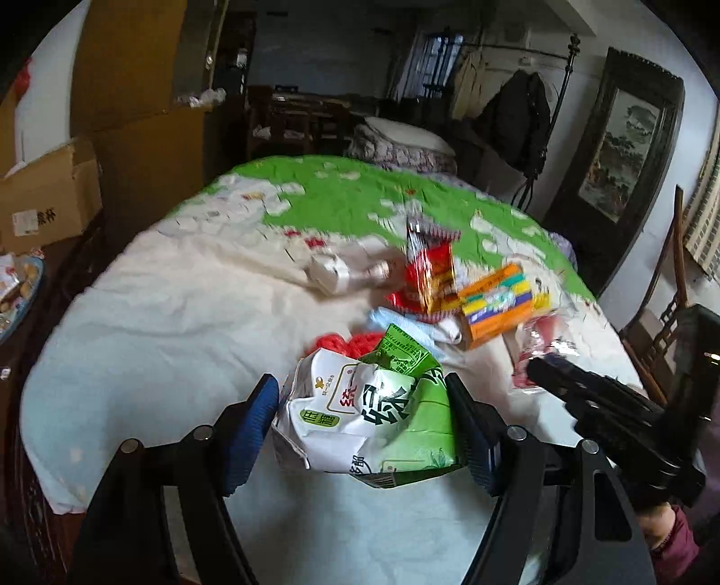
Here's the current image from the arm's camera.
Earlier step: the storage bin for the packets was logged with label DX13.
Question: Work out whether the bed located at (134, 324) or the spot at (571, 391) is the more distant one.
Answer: the bed located at (134, 324)

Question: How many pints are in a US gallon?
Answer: 8 pints

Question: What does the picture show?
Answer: A black two-jawed gripper holds a green and white packet above a bed with several other items on it, in a cluttered room.

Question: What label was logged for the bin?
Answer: DX13

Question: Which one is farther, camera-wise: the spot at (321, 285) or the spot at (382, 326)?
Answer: The spot at (321, 285) sits farther back.

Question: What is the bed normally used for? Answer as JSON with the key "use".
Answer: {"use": "sleeping or resting"}

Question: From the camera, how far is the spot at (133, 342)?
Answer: Around 19.1 cm.

